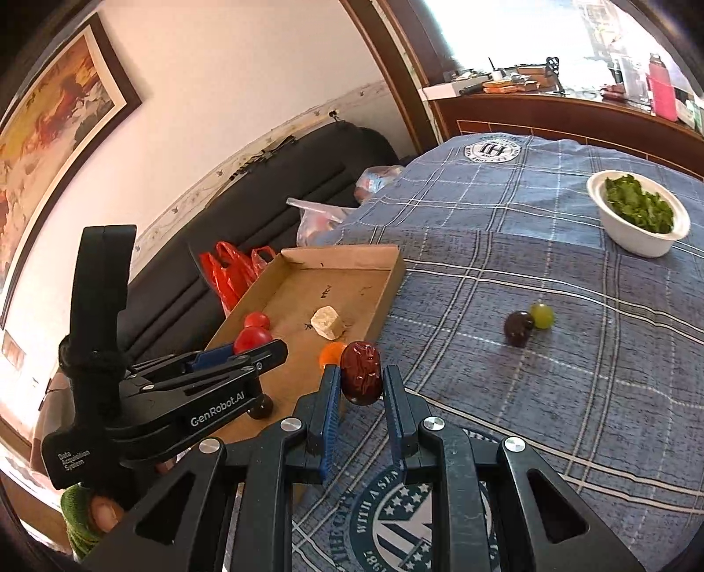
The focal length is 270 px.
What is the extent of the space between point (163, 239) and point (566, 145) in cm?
162.0

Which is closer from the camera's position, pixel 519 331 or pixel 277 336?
pixel 519 331

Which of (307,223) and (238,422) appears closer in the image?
(238,422)

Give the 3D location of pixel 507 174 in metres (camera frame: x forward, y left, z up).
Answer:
(0.388, -0.262, 0.227)

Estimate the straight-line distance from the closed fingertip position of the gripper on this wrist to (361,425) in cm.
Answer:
11.2

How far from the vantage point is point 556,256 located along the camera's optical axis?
0.232 meters

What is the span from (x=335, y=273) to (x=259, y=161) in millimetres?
1088

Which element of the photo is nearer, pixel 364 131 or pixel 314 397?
pixel 314 397

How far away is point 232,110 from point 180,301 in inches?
38.61

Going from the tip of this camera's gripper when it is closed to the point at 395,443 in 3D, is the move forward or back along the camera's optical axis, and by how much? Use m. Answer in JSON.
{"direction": "back", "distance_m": 0.051}

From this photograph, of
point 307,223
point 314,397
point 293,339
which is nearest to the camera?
point 314,397

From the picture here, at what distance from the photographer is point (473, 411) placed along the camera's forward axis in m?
0.186

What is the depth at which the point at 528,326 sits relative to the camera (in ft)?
0.630

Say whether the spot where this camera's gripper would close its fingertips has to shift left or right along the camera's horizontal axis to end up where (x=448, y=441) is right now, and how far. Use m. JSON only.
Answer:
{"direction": "right", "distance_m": 0.025}

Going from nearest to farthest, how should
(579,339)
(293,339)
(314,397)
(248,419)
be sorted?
(314,397) → (579,339) → (248,419) → (293,339)

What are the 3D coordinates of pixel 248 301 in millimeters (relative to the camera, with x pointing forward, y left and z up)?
(370, 160, 2)

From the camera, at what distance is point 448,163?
19.11 inches

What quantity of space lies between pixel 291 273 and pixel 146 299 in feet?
3.529

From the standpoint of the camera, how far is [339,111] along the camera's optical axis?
48.09 inches

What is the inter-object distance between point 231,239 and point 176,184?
0.493 meters

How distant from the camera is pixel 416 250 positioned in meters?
0.342

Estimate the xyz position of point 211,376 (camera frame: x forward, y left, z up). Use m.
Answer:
(0.124, 0.078, -0.039)

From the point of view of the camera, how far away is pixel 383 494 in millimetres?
167

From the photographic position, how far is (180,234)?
1043mm

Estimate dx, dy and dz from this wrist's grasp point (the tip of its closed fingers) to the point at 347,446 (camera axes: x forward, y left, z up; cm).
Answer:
(7.9, 1.1, -8.6)

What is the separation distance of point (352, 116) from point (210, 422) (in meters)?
1.588

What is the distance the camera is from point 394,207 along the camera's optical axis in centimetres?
44.5
